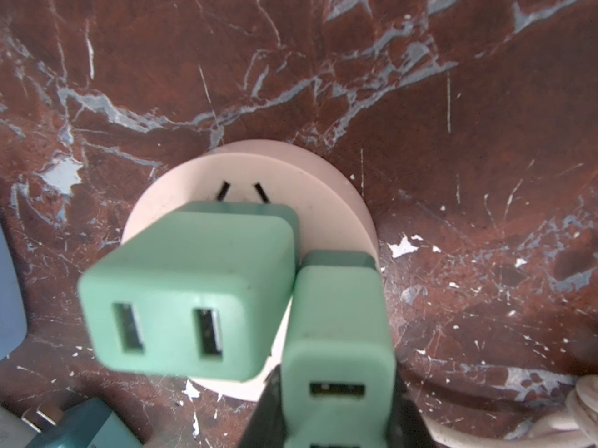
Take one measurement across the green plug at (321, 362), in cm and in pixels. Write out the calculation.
Actual size ≈ 2.5 cm
Edges: (281, 362), (395, 362)
Size in pixels = 395 - 281 = 114 px
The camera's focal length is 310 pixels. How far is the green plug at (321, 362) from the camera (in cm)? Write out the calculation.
Depth = focal length * actual size / size in pixels = 310 * 2.5 / 114 = 6.8 cm
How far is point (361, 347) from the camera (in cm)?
6.7
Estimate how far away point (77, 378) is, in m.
0.179
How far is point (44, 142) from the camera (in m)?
0.136
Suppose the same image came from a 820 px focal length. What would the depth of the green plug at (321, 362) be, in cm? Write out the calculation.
Depth = focal length * actual size / size in pixels = 820 * 2.5 / 114 = 18.0 cm
